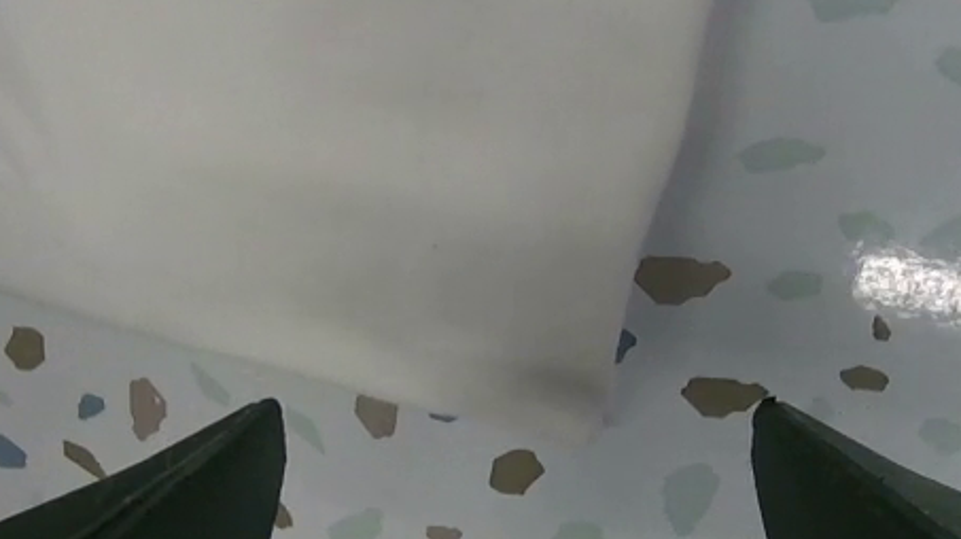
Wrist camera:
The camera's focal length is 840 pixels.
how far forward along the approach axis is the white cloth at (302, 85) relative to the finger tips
3.2 inches or so.
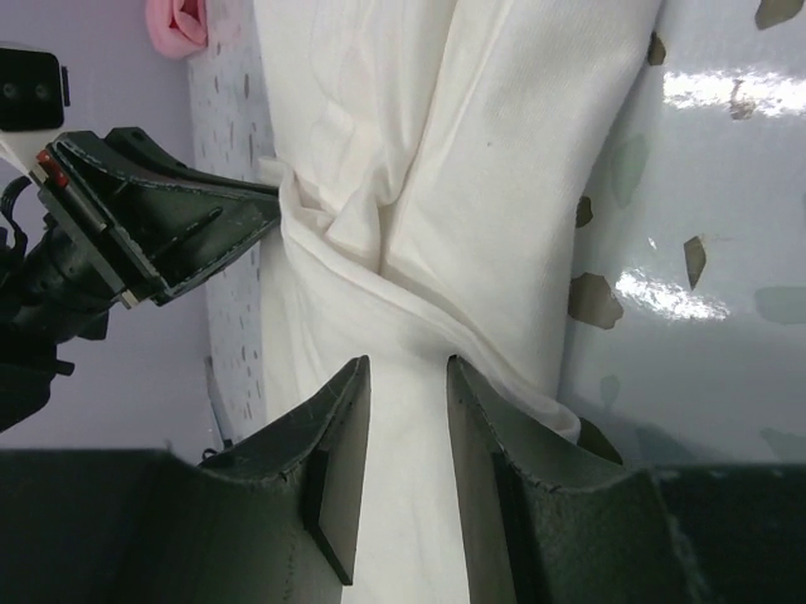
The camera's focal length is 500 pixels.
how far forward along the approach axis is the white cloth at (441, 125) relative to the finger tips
1.7 inches or so.
